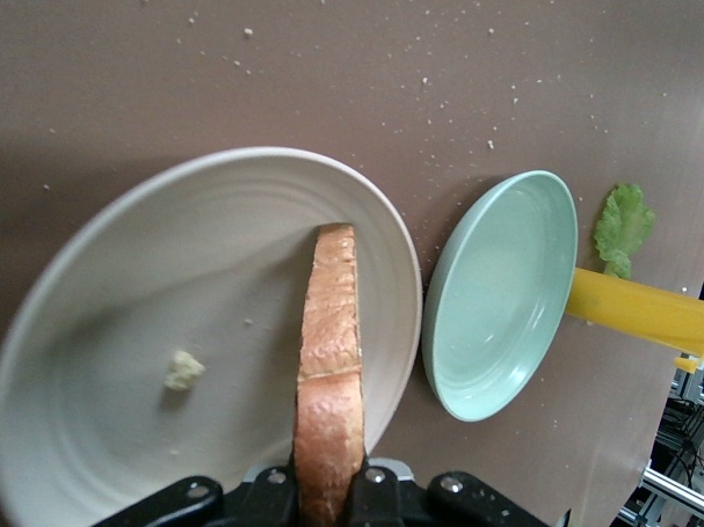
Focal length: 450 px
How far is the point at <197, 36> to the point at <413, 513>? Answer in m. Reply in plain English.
In the real scene, the point at <197, 36> and the point at <413, 513> are separated by 0.175 m, point to point.

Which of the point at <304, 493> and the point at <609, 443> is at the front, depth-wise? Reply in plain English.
For the point at <304, 493> versus the point at <609, 443>, closer to the camera is the point at <304, 493>.

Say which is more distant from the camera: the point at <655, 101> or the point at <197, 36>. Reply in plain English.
For the point at <655, 101> versus the point at <197, 36>, the deeper object is the point at <655, 101>.

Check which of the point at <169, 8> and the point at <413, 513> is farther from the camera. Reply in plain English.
Out of the point at <169, 8> and the point at <413, 513>, the one further from the camera is the point at <169, 8>.

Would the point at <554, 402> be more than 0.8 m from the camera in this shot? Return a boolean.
False

